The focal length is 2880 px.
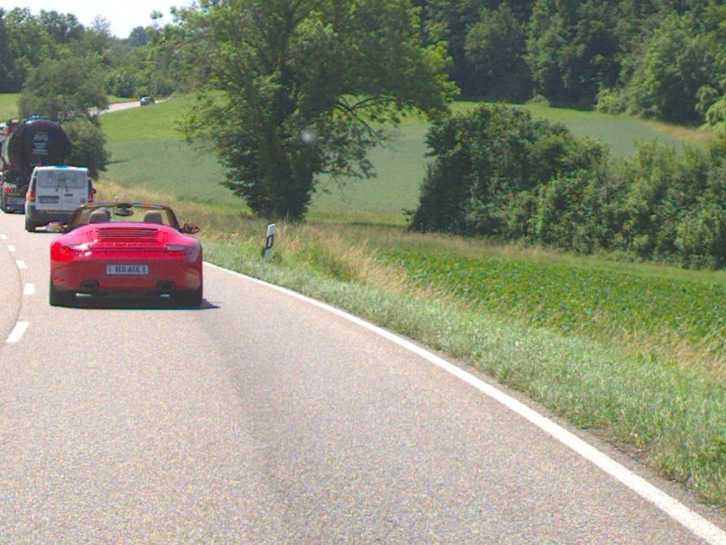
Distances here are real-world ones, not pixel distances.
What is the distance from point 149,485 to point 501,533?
248 centimetres

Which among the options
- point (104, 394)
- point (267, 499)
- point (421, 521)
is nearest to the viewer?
point (421, 521)

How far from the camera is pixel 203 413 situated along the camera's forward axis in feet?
61.2

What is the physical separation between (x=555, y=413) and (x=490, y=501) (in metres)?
5.28

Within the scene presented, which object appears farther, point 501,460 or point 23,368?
point 23,368

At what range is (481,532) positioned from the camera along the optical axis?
41.2 ft

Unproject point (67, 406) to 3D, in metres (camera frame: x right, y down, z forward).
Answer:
(-1.99, 0.89, 19.33)

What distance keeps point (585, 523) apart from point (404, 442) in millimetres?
3941

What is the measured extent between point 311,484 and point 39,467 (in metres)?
1.63

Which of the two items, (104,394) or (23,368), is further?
(23,368)

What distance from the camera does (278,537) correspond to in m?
12.3

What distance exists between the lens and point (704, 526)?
42.5ft

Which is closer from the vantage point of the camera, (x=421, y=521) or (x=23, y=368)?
(x=421, y=521)

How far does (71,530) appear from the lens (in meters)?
12.5

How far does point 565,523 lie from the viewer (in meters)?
13.0

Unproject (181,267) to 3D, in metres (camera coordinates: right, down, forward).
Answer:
(-2.10, -0.05, 33.33)

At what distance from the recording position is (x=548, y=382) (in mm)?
20990

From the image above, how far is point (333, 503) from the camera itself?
13616 mm

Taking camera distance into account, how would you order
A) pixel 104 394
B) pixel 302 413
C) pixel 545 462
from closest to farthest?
1. pixel 545 462
2. pixel 302 413
3. pixel 104 394

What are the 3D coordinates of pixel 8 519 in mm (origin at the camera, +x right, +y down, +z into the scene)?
(-1589, 1096, 12914)

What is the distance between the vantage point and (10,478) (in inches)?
580

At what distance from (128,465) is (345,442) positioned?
1.80m

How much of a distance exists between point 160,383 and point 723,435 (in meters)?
6.25
